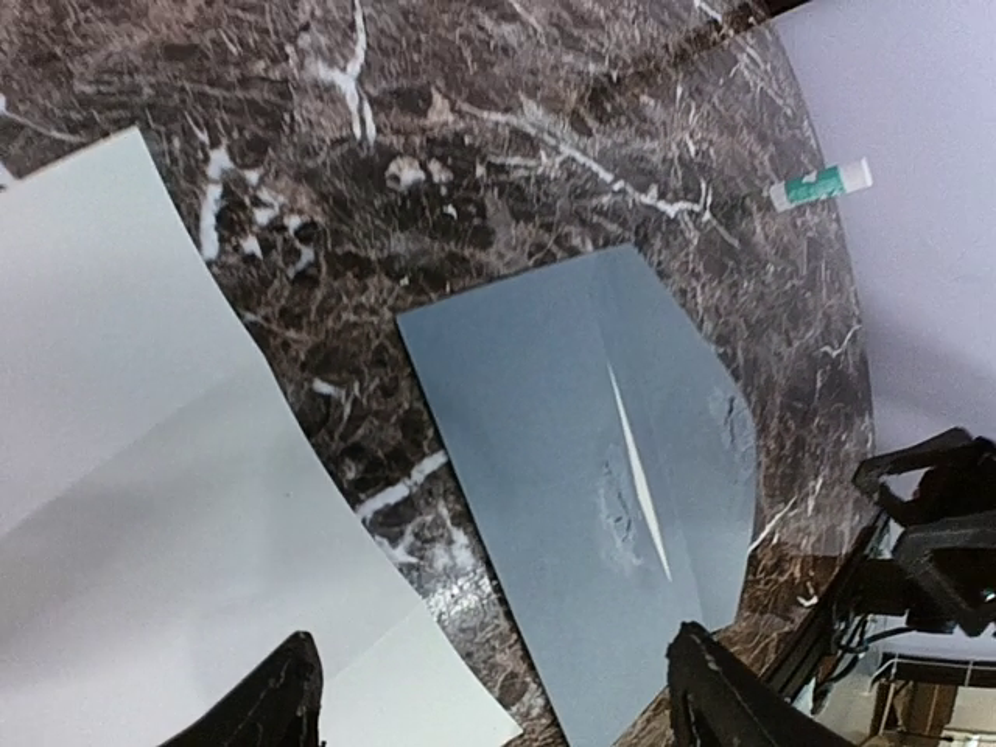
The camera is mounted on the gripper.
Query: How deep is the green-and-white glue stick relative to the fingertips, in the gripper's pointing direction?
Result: About 12.2 inches
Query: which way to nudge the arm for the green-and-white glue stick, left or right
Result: Right
